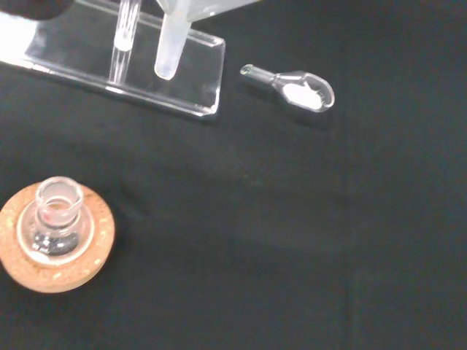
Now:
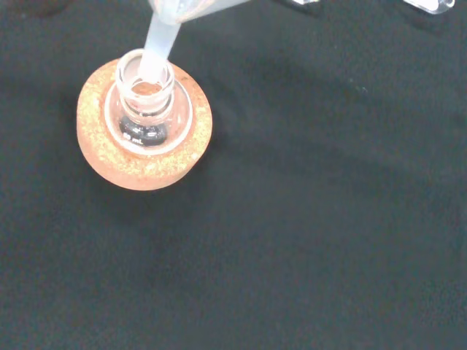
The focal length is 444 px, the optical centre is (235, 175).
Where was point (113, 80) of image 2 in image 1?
[26, 204]
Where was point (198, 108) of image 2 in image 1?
[101, 219]
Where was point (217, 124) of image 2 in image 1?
[125, 226]
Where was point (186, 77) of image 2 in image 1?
[90, 194]
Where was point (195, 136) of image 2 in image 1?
[98, 244]
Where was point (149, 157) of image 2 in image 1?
[57, 266]
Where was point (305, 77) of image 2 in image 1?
[204, 177]
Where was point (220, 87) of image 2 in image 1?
[128, 194]
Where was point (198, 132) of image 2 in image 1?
[101, 240]
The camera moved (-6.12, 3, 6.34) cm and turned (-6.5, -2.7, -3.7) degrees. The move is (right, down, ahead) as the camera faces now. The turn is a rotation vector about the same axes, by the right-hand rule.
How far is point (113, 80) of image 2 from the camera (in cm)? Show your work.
Same point in image 1: (26, 204)
Lens distortion: small
With the camera's turn undone = (26, 204) rotated by (6.5, 2.7, 3.7) degrees = (51, 141)
Disparity in x = 51 - 113 = -62 px
Pixels from centre = 51 - 235 = -184 px
Depth = (focal length · move right - pixels from centre · move ahead) / disparity = (444 · (-6.12) - (-184) · 6.34) / (-62) = (-2717.28 - (-1166.56)) / (-62) = -1550.72 / (-62) = 25.0 cm
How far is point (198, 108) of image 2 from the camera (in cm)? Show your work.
Same point in image 1: (101, 219)
Lens distortion: small
With the camera's turn undone = (101, 219) rotated by (6.5, 2.7, 3.7) degrees = (123, 160)
Disparity in x = 123 - 198 = -75 px
Pixels from centre = 123 - 235 = -112 px
Depth = (focal length · move right - pixels from centre · move ahead) / disparity = (444 · (-6.12) - (-112) · 6.34) / (-75) = (-2717.28 - (-710.08)) / (-75) = -2007.2 / (-75) = 26.8 cm
